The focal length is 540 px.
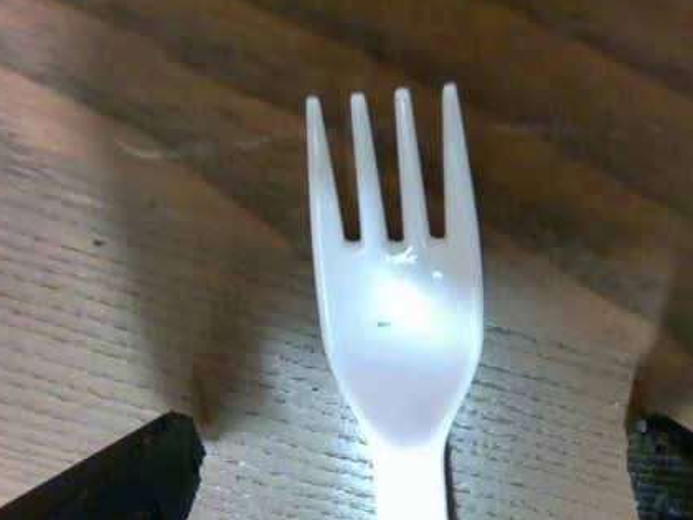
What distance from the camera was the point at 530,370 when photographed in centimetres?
9.1

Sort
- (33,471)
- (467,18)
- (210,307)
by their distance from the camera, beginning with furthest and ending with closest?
(33,471) > (210,307) > (467,18)

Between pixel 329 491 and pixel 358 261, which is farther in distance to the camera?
pixel 329 491

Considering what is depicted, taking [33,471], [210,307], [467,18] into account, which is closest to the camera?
[467,18]

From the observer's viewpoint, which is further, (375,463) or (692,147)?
(375,463)

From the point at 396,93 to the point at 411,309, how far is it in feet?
0.10

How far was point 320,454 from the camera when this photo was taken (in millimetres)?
105

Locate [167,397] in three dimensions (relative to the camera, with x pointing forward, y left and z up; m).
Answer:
(0.103, 0.032, -0.025)

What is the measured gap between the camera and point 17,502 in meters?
0.07

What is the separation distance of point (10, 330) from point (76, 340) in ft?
0.04

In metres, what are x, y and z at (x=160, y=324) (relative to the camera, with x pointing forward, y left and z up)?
(0.096, 0.031, -0.011)

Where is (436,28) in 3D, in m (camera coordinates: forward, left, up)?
(0.069, -0.012, 0.031)

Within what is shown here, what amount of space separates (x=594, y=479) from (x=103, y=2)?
0.12m

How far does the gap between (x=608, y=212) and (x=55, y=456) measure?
4.43 inches

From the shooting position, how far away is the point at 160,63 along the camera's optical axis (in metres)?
0.08

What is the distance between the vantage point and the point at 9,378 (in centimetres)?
10.5

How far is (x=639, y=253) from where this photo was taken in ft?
0.26

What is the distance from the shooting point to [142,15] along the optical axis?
0.242 feet

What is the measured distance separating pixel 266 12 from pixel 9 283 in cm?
6.3

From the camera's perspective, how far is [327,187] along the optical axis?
0.08m

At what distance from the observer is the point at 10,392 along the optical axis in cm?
10.6

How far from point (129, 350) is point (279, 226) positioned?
3.7 centimetres

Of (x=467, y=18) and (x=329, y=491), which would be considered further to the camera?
(x=329, y=491)
